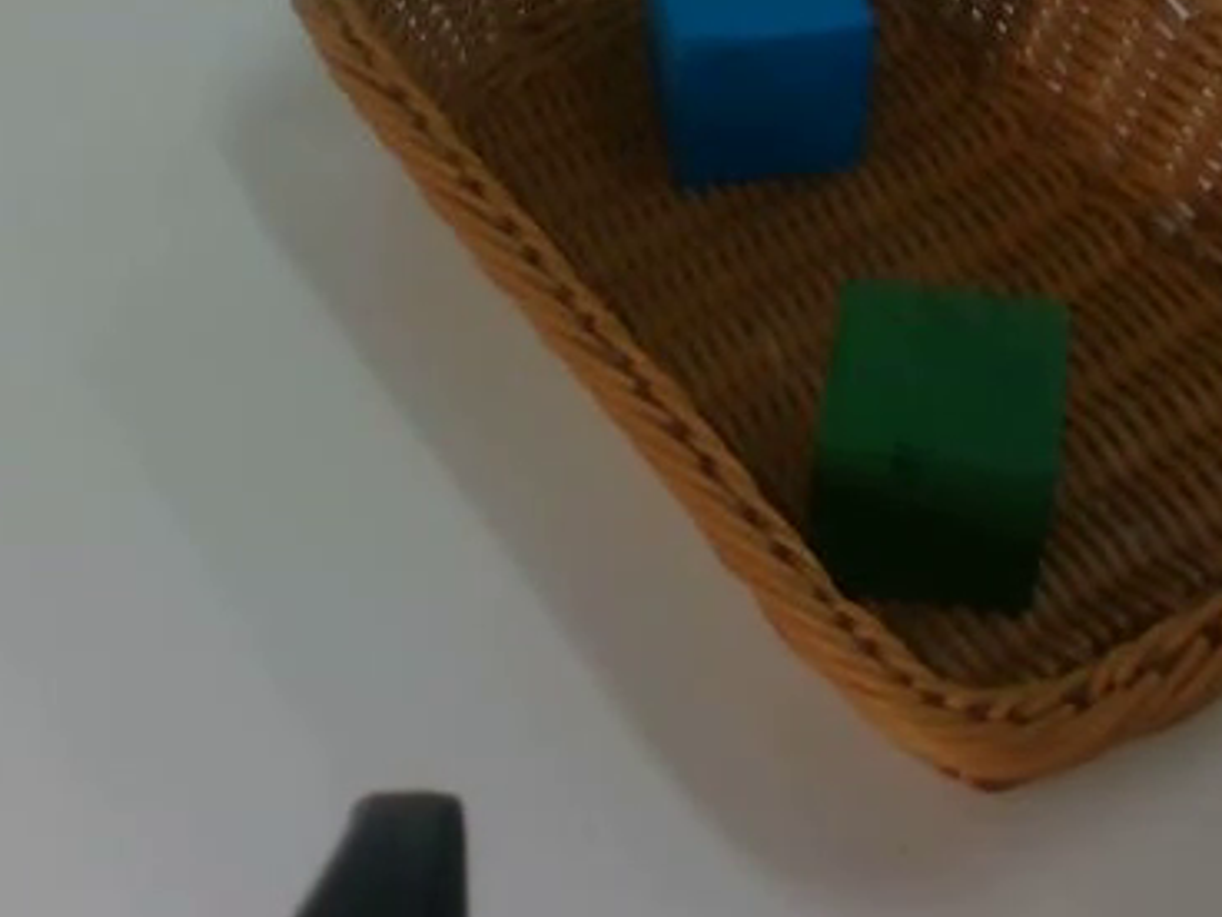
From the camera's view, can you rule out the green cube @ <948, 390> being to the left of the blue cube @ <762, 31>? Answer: Yes
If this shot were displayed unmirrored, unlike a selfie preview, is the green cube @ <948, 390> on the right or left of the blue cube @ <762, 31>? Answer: Right
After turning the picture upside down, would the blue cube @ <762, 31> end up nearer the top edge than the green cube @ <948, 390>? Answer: No
